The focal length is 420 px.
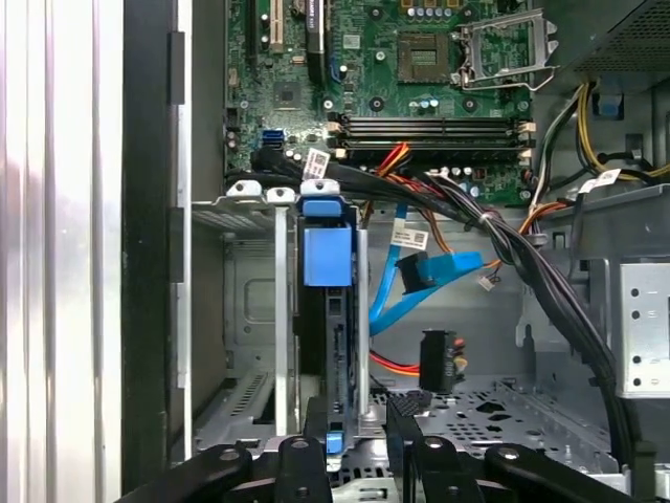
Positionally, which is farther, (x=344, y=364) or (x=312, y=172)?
(x=312, y=172)

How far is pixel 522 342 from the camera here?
0.954ft

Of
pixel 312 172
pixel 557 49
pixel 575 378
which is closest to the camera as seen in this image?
pixel 312 172

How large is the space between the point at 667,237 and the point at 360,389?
167 millimetres

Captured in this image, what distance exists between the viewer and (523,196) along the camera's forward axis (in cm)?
32.9

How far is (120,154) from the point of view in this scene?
171 millimetres

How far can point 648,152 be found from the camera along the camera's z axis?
1.119 feet

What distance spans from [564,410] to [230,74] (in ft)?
1.148

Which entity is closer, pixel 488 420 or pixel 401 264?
pixel 401 264

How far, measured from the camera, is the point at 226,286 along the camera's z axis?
1.111 feet

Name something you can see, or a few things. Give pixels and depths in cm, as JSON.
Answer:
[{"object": "motherboard", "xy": [419, 63], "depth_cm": 33.1}, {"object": "disk", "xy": [327, 257], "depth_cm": 18.8}]

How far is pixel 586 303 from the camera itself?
333mm

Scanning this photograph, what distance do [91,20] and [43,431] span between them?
34.5cm

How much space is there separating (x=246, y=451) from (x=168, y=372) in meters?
0.079

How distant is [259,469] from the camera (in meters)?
0.105

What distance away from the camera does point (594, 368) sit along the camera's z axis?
0.214 meters

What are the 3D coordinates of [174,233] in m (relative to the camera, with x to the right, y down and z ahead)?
(-0.067, -0.010, 0.174)

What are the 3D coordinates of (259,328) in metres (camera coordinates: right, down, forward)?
(-0.060, 0.059, 0.338)
